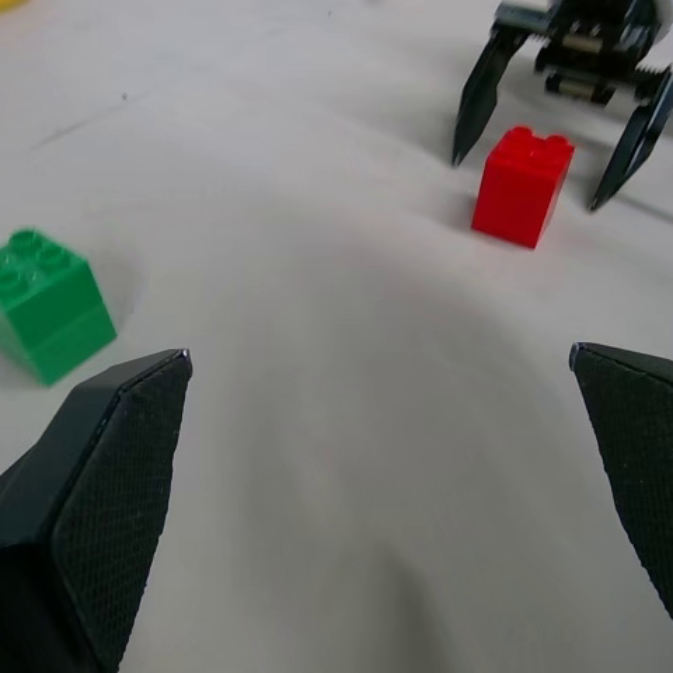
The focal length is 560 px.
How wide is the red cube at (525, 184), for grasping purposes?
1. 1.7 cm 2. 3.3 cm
2.
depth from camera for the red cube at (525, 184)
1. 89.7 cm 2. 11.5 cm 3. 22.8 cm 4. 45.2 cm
3.
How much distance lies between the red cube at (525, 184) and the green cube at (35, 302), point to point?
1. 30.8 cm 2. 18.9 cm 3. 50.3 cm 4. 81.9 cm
2.
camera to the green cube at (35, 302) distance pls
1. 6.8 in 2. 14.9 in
1.
